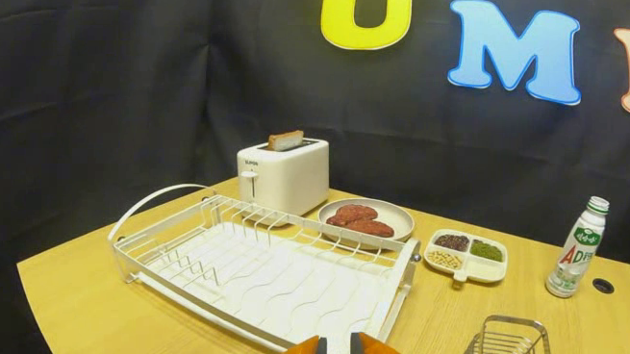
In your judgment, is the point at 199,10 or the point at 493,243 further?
the point at 199,10

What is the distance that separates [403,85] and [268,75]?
418 millimetres

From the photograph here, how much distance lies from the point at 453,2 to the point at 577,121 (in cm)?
46.5

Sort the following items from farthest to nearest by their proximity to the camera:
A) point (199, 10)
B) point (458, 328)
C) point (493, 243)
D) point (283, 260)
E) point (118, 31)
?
point (199, 10), point (118, 31), point (493, 243), point (283, 260), point (458, 328)

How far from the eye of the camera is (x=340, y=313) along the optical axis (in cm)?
36.8

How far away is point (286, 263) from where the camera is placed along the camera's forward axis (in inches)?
19.10

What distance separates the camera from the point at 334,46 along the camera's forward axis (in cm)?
82.7

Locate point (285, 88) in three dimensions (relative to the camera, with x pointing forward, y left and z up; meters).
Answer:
(0.924, 0.093, 0.308)

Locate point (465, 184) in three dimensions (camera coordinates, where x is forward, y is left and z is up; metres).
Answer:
(0.746, -0.383, -0.013)

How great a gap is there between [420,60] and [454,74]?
96 mm

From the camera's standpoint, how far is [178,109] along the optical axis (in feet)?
3.206

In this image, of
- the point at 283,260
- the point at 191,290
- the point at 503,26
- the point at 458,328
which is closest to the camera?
the point at 458,328

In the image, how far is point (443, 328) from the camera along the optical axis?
337 mm

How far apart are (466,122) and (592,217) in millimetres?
437

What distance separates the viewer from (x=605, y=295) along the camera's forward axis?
35.3 cm

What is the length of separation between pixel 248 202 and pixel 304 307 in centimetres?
28.5

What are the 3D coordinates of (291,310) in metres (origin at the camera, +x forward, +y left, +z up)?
(0.375, 0.033, -0.197)

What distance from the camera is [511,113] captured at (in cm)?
65.0

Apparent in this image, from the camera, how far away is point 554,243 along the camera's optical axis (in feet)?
2.099

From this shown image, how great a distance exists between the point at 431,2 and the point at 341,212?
67.0 cm

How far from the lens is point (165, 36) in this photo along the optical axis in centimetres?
84.3

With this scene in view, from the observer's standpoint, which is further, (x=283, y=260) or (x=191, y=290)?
(x=283, y=260)

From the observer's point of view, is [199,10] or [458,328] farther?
[199,10]
